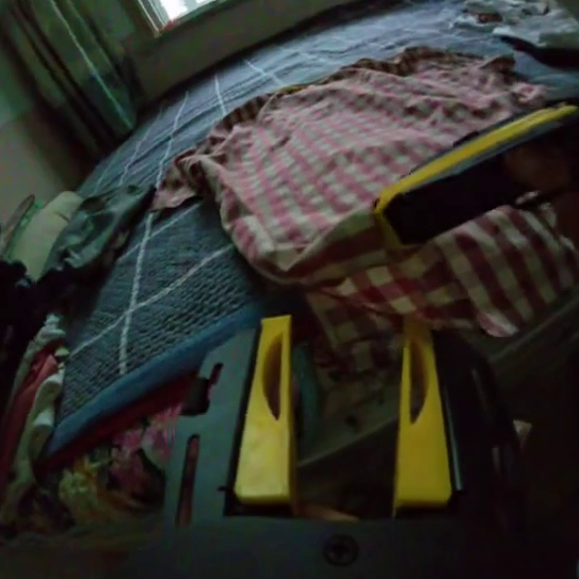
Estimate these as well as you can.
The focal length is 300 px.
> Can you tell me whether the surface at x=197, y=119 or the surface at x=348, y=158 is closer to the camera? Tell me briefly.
The surface at x=348, y=158, I think.
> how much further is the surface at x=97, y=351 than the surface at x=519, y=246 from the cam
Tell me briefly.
About 17.5 cm further away.
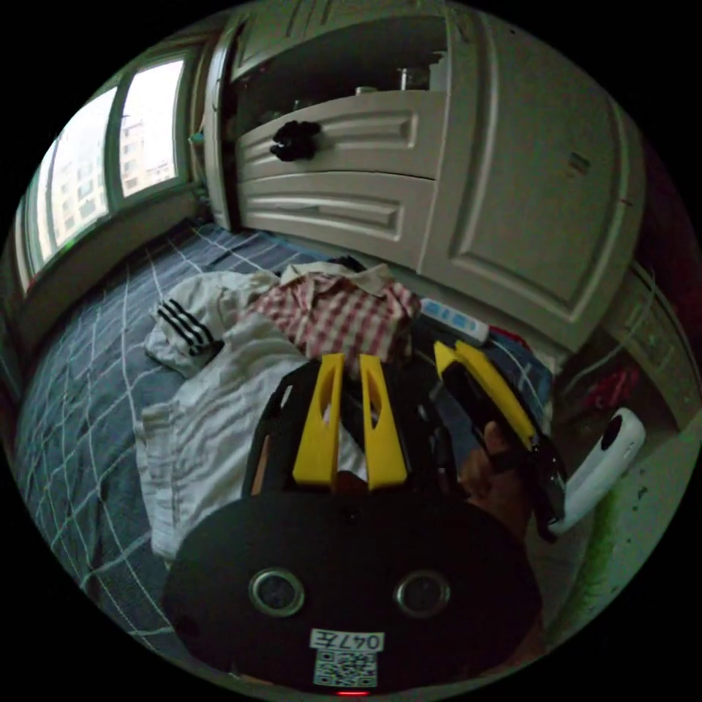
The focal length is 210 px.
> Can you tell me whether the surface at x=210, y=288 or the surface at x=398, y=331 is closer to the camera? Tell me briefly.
The surface at x=398, y=331, I think.
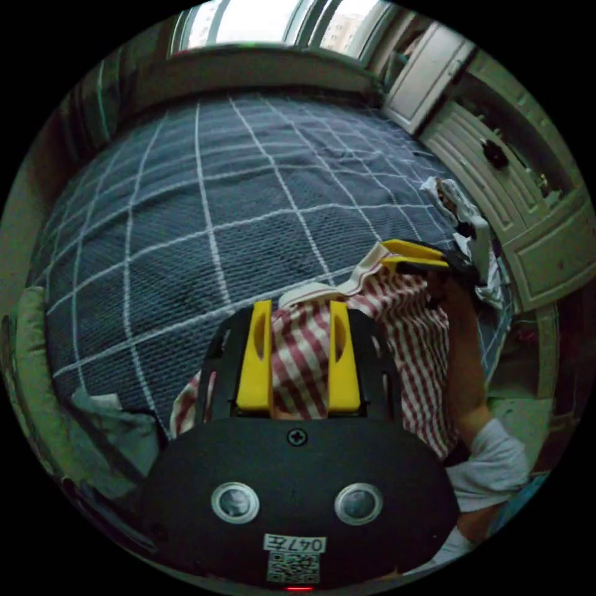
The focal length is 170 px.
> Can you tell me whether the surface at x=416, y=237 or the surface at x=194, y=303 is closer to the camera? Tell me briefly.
The surface at x=194, y=303, I think.
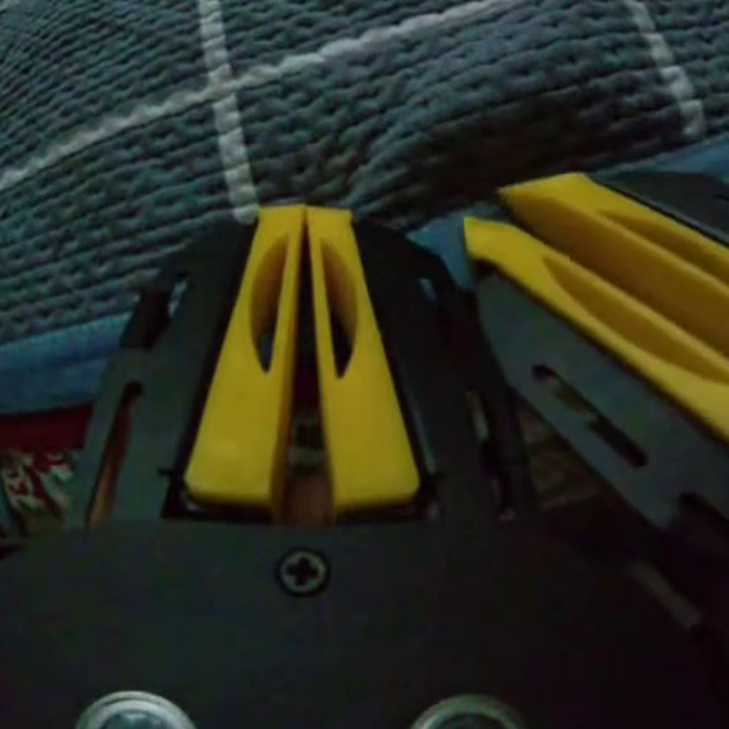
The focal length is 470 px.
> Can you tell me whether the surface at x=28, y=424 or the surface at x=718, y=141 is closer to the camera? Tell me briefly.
The surface at x=718, y=141, I think.
